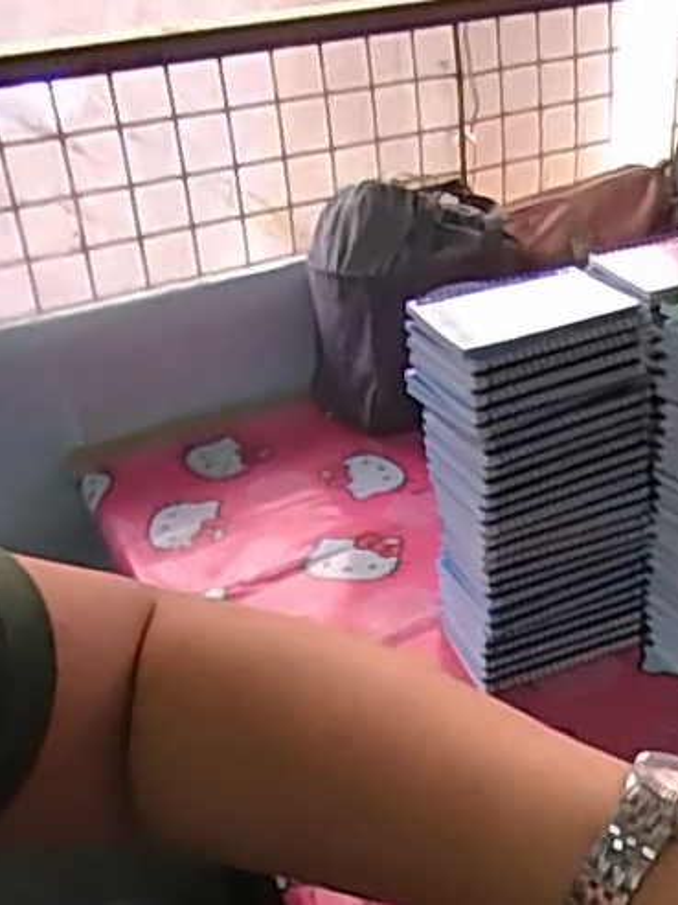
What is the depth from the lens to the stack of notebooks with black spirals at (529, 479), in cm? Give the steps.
Edge pixels: (515, 278), (571, 667)
Actual size parallel to the image plane: about 28.1 cm
Size in pixels = sqrt((571 - 515)^2 + (667 - 278)^2) = 393 px
Focal length: about 1090 px
Distance = focal length * actual size / size in pixels = 1090 * 28.1 / 393 = 77.9 cm
